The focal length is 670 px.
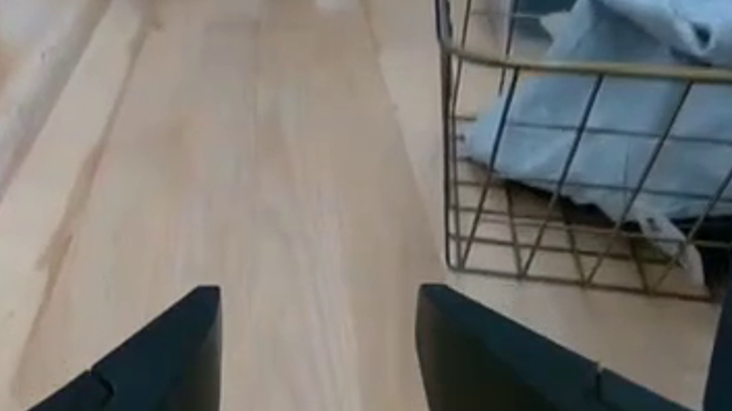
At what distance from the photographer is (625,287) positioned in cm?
33.9

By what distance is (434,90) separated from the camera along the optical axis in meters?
0.50

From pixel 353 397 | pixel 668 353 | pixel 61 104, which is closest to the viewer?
pixel 353 397

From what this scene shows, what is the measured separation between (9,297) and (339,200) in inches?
7.09

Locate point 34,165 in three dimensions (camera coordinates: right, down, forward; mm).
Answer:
(-201, -25, 381)

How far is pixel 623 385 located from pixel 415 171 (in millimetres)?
336

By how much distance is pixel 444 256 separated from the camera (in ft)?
1.15

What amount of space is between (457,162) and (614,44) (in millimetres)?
105

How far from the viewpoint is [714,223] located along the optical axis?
0.33 metres

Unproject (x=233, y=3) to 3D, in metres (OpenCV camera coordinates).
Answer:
(-0.127, -0.192, 0.622)

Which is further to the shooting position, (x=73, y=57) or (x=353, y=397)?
(x=73, y=57)

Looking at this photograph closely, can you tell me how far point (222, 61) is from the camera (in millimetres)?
517

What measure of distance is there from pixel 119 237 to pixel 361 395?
0.15 metres

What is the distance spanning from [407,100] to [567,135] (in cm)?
14.4

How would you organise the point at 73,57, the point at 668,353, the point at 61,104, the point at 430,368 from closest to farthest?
the point at 430,368
the point at 668,353
the point at 61,104
the point at 73,57

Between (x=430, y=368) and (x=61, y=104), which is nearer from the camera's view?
(x=430, y=368)

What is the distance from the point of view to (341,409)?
0.27 meters

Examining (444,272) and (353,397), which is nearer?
(353,397)

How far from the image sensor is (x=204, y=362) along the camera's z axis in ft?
0.27

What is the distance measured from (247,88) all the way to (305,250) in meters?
0.18

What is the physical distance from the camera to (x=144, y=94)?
0.46 meters

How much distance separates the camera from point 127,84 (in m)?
0.47

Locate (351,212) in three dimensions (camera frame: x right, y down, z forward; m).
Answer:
(-0.010, 0.004, 0.372)
